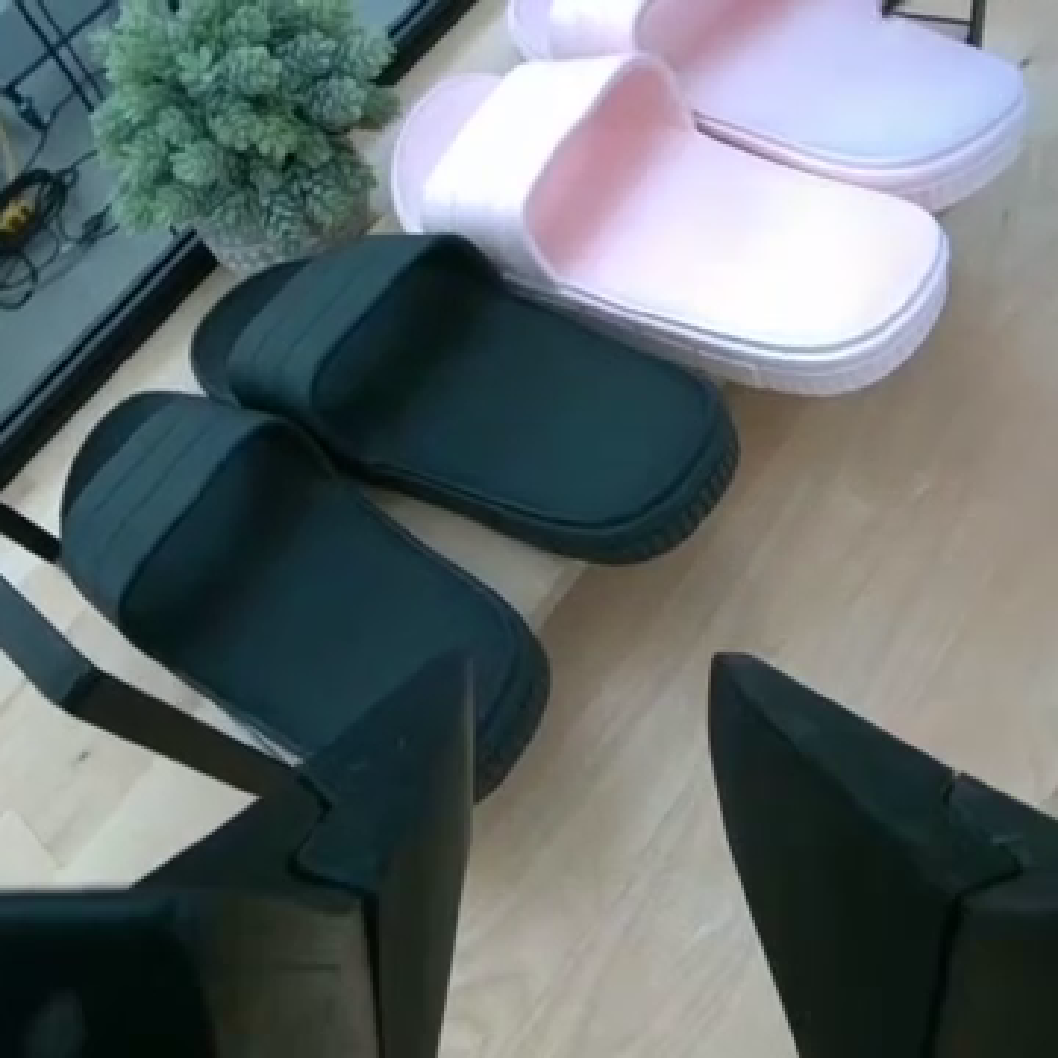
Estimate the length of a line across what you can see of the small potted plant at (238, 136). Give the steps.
True size ≈ 11.7 cm
Endpoints: (95, 136), (348, 136)
Size in the image = 348 - 95 = 253 px
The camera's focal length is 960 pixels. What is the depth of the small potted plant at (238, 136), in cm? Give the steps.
Distance = focal length · true size / size in the image = 960 · 11.7 / 253 = 44.4 cm
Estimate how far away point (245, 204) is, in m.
0.440
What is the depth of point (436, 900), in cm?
8.1
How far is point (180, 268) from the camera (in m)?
0.533
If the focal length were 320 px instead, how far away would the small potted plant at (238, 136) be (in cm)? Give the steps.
Distance = focal length · true size / size in the image = 320 · 11.7 / 253 = 14.8 cm
